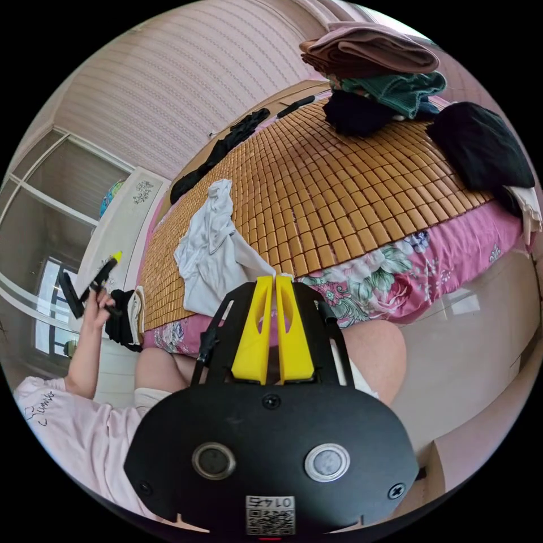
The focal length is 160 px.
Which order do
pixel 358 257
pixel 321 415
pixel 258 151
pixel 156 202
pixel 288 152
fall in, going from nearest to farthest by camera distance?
1. pixel 321 415
2. pixel 358 257
3. pixel 288 152
4. pixel 258 151
5. pixel 156 202

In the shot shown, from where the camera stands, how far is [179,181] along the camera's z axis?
1020 mm

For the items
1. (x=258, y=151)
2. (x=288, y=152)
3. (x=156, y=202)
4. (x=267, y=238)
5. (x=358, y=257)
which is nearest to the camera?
(x=358, y=257)

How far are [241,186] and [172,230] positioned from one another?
0.562m

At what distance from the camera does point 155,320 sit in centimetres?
60.3

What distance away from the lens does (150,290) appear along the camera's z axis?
764 millimetres

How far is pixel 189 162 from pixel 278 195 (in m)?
1.863

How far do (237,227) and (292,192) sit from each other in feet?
0.585

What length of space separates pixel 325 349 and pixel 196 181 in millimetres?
1157

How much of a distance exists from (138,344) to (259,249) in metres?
0.927

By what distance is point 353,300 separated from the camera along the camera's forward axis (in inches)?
8.97

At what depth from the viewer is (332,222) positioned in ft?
0.891

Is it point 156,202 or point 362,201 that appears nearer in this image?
point 362,201

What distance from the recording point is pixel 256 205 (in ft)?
1.347

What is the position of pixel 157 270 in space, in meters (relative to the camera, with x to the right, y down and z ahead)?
(-0.659, -0.042, 0.767)

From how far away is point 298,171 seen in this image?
1.204 feet

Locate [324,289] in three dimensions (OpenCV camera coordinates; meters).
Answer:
(0.085, 0.019, 0.251)

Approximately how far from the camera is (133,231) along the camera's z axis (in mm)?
1147

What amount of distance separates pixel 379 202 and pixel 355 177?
8.6cm

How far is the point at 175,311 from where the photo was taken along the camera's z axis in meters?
0.506

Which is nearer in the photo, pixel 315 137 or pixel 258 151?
pixel 315 137

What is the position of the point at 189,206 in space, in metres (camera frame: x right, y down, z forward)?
(-0.475, -0.407, 0.776)

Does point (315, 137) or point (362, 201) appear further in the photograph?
point (315, 137)
